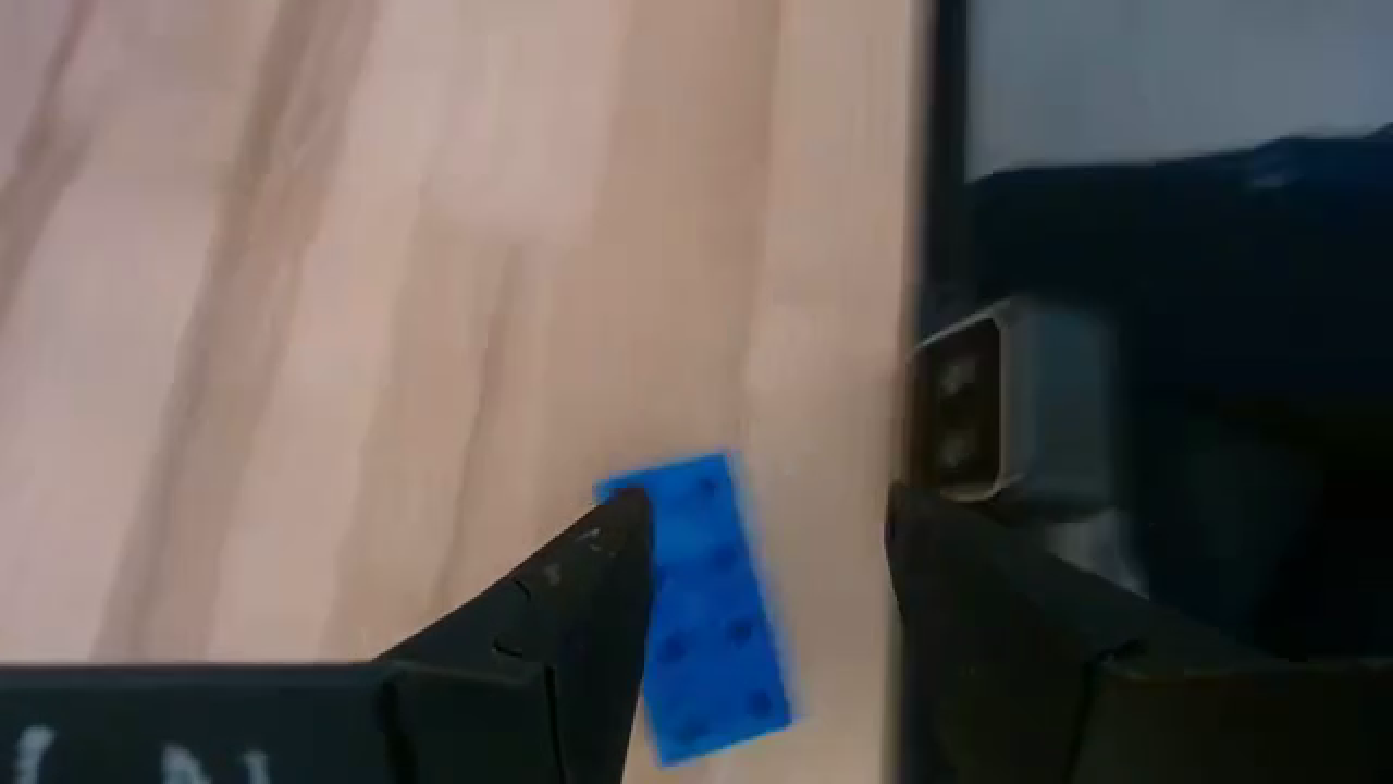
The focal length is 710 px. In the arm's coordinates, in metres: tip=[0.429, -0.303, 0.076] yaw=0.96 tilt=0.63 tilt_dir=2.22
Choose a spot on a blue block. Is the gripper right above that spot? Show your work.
Blue block: pixel (712, 678)
Going straight down, the gripper lands at: (699, 537)
Offset right in the picture ≈ 0.003 m
Offset up in the picture ≈ -0.029 m
Picture right, in the arm's axes = (cos(yaw), sin(yaw)) = (cos(0.96), sin(0.96)) = (0.574, 0.819)
Picture up, in the arm's axes = (-sin(yaw), cos(yaw)) = (-0.819, 0.574)
Move = offset right × picture right + offset up × picture up = 0.003 × (0.574, 0.819) + (-0.029) × (-0.819, 0.574) = (0.025, -0.014) m
New position = tip + move = (0.429, -0.303) + (0.025, -0.014) = (0.454, -0.317) m
Distance to move = √(0.025² + (-0.014)²) = 0.029 m
Lined up (within 0.02 m)? 0.029 ≥ 0.02, so no
